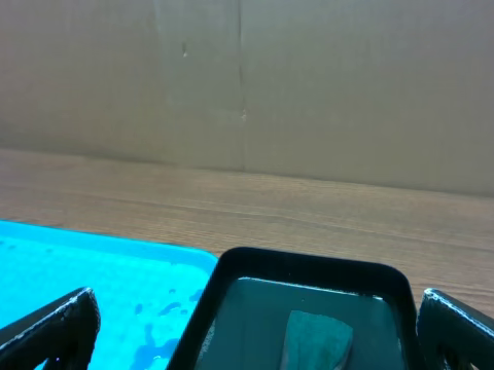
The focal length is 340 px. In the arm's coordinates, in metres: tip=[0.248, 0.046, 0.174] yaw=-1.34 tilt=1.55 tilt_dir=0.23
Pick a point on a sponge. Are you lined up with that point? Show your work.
Sponge: at (316, 337)
Going straight down, the gripper lands: below the image
Offset right in the image ≈ 0.049 m
Offset up in the image ≈ 0.116 m
Image right, in the arm's axes = (cos(yaw), sin(yaw)) = (cos(-1.34), sin(-1.34)) = (0.229, -0.973)
Image up, in the arm's axes = (-sin(yaw), cos(yaw)) = (0.973, 0.229)
Move = offset right · image right + offset up · image up = 0.049 · (0.229, -0.973) + 0.116 · (0.973, 0.229) = (0.124, -0.021) m
Target = tip + move = (0.248, 0.046) + (0.124, -0.021) = (0.372, 0.025) m
Distance to move = √(0.124² + (-0.021)²) = 0.126 m
Lined up (within 0.02 m)? 0.126 ≥ 0.02, so no
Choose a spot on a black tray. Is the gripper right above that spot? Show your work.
Black tray: at (311, 269)
Going straight down, the gripper lands: below the image
Offset right in the image ≈ 0.059 m
Offset up in the image ≈ 0.207 m
Image right, in the arm's axes = (cos(yaw), sin(yaw)) = (cos(-1.34), sin(-1.34)) = (0.229, -0.973)
Image up, in the arm's axes = (-sin(yaw), cos(yaw)) = (0.973, 0.229)
Move = offset right · image right + offset up · image up = 0.059 · (0.229, -0.973) + 0.207 · (0.973, 0.229) = (0.215, -0.010) m
Target = tip + move = (0.248, 0.046) + (0.215, -0.010) = (0.463, 0.036) m
Distance to move = √(0.215² + (-0.010)²) = 0.215 m
Lined up (within 0.02 m)? 0.215 ≥ 0.02, so no
